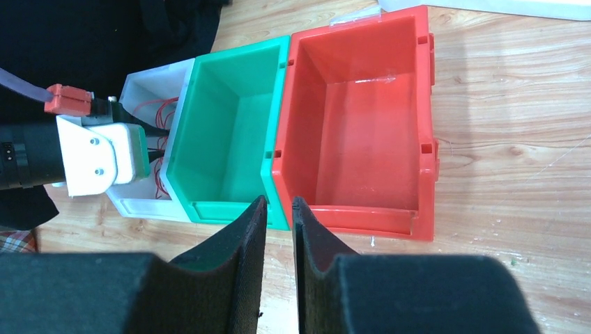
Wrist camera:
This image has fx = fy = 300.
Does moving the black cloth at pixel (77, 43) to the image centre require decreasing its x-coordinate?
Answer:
no
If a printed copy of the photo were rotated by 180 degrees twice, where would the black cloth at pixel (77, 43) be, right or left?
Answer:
left
